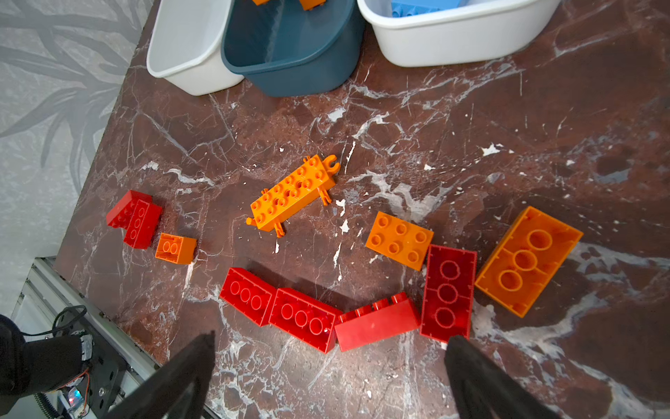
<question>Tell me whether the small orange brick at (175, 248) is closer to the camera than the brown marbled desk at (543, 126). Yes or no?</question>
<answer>no</answer>
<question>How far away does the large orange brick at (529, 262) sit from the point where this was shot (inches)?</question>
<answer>6.3 in</answer>
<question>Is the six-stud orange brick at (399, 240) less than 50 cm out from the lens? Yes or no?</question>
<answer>yes</answer>
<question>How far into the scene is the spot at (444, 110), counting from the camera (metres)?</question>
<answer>0.224 m</answer>
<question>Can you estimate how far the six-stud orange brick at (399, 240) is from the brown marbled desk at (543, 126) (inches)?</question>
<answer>5.6 in</answer>
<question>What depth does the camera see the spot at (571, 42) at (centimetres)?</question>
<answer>19.4 cm</answer>
